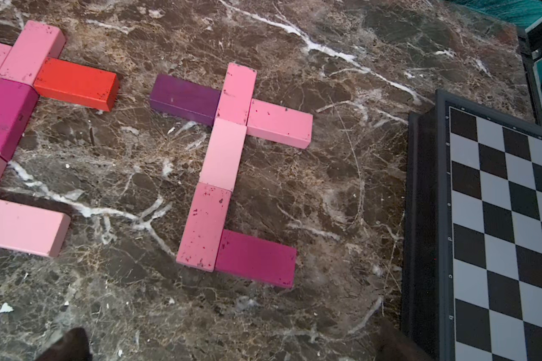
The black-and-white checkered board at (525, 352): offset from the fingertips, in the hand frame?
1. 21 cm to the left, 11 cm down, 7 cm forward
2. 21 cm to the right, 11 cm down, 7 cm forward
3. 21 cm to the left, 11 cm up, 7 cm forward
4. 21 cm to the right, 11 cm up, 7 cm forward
2
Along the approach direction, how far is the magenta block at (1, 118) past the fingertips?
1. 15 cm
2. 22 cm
1
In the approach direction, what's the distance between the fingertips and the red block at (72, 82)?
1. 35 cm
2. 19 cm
2
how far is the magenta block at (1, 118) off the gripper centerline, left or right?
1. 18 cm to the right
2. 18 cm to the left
2
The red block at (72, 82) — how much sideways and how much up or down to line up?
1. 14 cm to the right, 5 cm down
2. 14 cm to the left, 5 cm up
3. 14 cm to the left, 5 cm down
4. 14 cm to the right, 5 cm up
2
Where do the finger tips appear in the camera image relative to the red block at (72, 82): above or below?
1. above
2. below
2
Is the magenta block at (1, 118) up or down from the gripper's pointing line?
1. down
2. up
2
